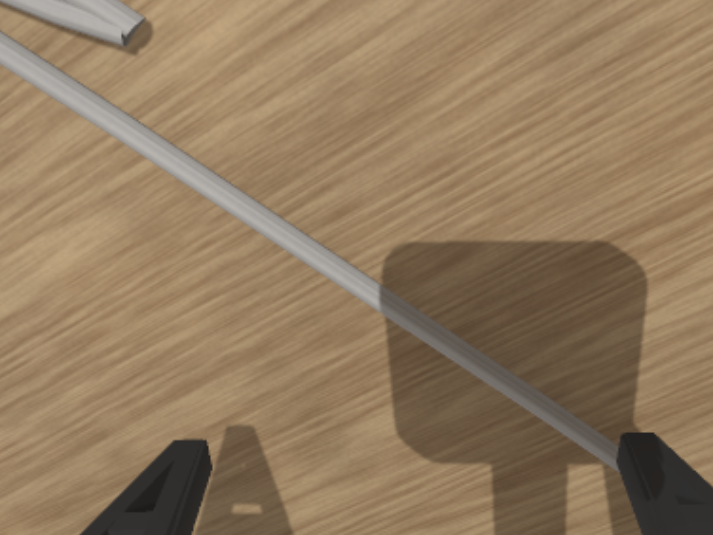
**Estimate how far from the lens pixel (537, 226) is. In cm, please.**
12 cm

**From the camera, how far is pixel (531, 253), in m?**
0.12 m

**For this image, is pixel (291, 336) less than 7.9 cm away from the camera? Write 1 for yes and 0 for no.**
0

